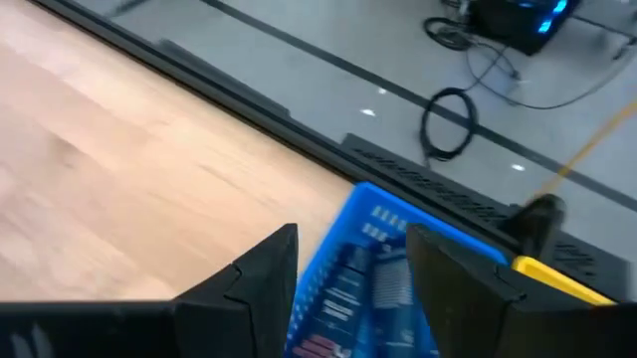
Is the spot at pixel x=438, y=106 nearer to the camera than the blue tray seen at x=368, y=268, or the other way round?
It looks like the blue tray seen at x=368, y=268 is nearer.
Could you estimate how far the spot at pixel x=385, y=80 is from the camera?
About 164.3 centimetres.
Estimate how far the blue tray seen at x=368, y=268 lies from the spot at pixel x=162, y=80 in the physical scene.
About 29.5 centimetres apart.
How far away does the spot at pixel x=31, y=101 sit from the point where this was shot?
The camera is 31.6 centimetres from the spot at pixel x=31, y=101.
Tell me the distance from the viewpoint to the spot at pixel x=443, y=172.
Depth: 136.6 centimetres.
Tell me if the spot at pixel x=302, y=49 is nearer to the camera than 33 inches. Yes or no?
No
